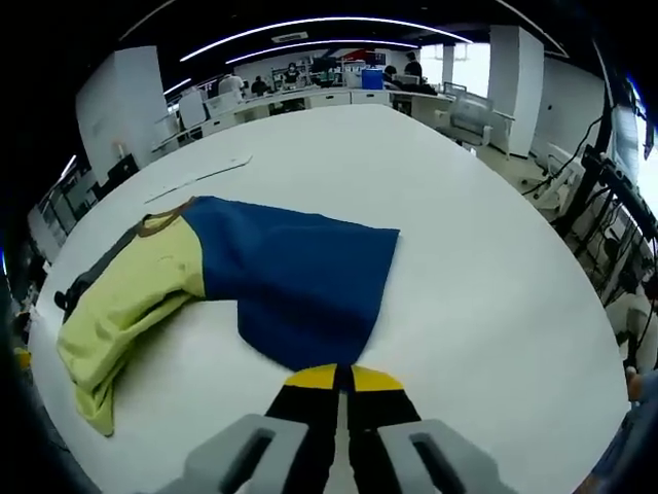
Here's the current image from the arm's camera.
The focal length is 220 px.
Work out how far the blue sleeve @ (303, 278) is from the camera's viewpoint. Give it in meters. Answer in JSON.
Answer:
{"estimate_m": 0.15}
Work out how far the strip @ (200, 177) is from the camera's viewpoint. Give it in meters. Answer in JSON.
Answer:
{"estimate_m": 0.35}
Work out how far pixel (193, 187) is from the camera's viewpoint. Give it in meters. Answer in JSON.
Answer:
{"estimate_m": 0.32}
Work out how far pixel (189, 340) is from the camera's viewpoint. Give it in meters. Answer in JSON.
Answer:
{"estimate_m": 0.14}
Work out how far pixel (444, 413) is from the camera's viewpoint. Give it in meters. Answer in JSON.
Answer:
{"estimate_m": 0.09}
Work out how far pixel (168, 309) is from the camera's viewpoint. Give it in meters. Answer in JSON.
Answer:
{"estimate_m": 0.14}
